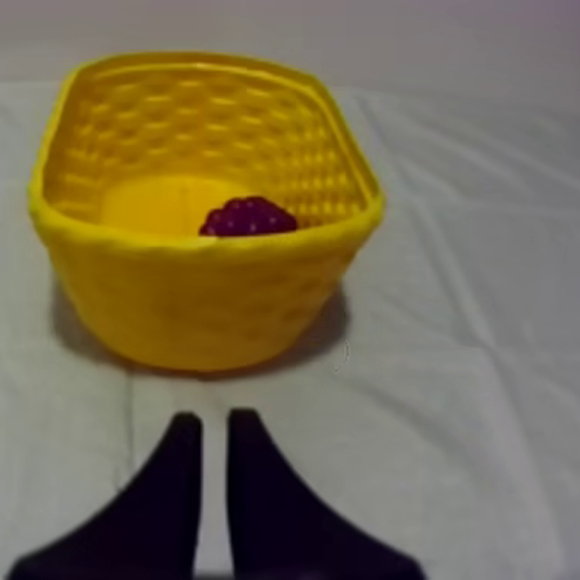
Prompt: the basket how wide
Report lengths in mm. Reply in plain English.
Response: The basket is approximately 167 mm in width.

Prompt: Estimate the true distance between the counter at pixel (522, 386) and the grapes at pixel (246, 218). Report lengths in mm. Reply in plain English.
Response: The distance of the counter from the grapes is about 209 mm.

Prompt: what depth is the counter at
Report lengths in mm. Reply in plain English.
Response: The distance between the lens and the counter is 355 mm.

